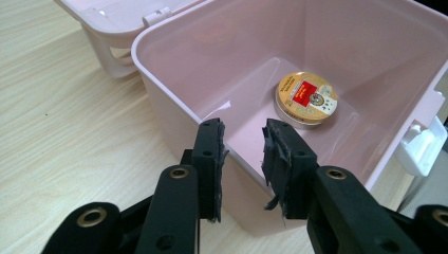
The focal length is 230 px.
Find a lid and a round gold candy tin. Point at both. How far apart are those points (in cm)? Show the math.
Lid: pixel (99, 17), depth ≈ 18.6 cm
Round gold candy tin: pixel (305, 93), depth ≈ 26.7 cm
Gap in the image plane ≈ 20.4 cm
Depth gap = 26.7 - 18.6 = 8.1 cm
Total distance = sqrt(gap in the image plane^2 + depth gap^2) = sqrt(20.4^2 + 8.1^2) = 21.9 cm
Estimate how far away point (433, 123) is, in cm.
15.5
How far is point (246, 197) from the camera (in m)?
0.133
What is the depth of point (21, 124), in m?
0.248
